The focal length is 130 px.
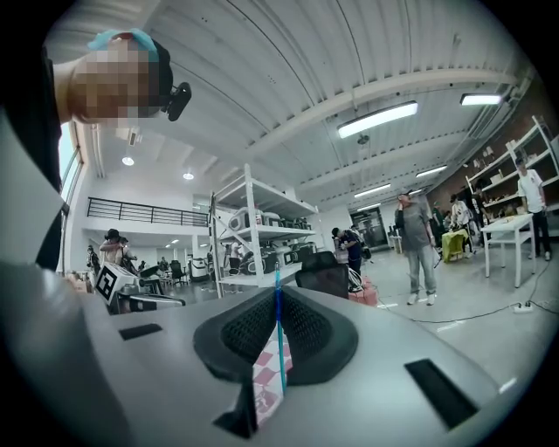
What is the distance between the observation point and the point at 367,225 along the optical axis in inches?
202.24

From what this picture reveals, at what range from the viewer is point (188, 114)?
3.801ft

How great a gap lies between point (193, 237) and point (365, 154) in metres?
7.655

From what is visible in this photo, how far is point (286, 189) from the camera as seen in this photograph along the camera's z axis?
3260 millimetres

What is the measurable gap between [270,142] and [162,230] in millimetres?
6376

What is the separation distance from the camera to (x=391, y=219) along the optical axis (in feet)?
14.801

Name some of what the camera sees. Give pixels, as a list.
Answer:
- thin blue stick (279, 309)

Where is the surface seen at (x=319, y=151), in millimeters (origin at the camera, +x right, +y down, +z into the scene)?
(787, -1383, 2347)

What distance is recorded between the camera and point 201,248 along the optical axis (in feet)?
20.883

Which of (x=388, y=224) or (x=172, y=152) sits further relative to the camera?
(x=388, y=224)

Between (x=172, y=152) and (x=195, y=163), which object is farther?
(x=195, y=163)

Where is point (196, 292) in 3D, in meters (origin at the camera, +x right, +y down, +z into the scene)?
(-2.711, 2.323, 3.630)

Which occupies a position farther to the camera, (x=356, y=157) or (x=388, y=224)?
(x=388, y=224)

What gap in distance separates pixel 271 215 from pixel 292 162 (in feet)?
5.393

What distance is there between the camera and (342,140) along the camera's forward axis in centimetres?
206.9

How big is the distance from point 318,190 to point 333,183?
1.874 feet

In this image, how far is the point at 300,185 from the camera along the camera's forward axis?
3657mm

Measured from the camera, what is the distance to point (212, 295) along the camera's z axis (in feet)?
10.946
